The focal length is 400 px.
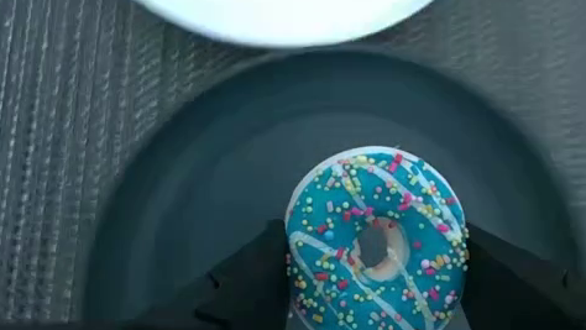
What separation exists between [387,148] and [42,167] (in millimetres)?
153

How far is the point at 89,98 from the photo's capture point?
18.4cm

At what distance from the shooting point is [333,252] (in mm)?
89

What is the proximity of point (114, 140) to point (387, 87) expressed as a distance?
120 mm

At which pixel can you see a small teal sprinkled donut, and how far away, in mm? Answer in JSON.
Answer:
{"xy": [377, 250], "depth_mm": 91}

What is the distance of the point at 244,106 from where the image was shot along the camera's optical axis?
0.168 metres

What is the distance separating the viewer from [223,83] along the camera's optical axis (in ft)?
0.523

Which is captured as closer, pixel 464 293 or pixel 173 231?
pixel 464 293

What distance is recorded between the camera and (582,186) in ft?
0.588

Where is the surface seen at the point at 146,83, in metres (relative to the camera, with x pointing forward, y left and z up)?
(0.185, 0.064, 0.036)

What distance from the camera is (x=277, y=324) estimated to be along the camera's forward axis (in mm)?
88

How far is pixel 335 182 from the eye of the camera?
0.090 meters

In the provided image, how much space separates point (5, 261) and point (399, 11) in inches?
7.50

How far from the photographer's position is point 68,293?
171 mm

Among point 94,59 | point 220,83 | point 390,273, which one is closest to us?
point 390,273

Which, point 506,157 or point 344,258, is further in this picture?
point 506,157

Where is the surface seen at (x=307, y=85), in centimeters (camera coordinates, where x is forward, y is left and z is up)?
(17.0, -0.6, 3.3)

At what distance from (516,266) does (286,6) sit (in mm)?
147
